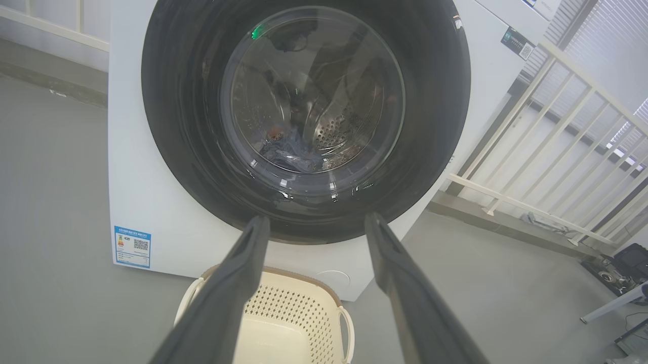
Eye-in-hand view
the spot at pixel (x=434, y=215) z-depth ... 1497 mm
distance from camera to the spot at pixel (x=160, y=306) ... 494 mm
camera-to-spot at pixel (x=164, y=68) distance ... 305 mm
